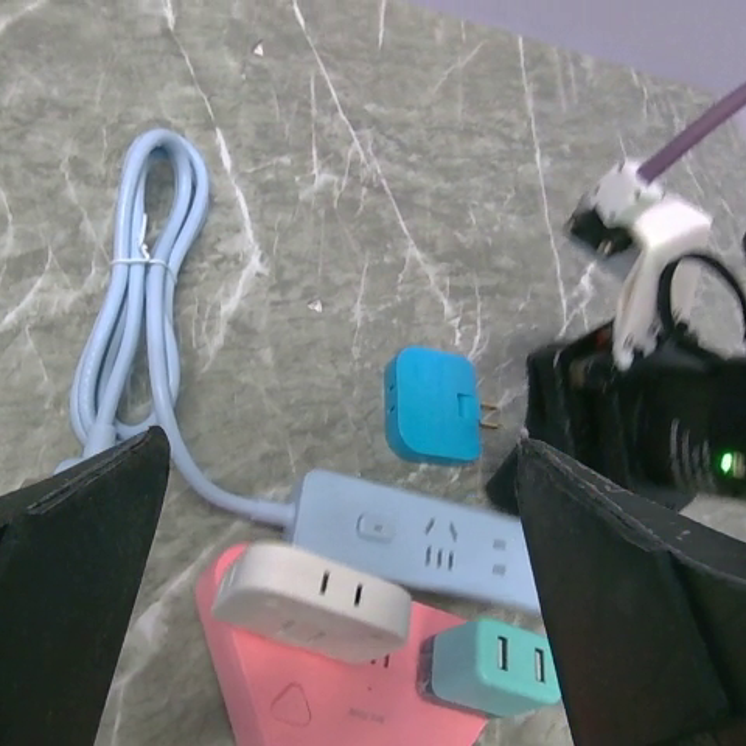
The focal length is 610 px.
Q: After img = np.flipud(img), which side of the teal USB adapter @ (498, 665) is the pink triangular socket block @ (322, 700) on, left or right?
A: left
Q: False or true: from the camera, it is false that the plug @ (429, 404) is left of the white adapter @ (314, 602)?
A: true
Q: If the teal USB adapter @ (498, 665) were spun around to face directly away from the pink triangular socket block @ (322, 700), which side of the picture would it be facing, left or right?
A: right
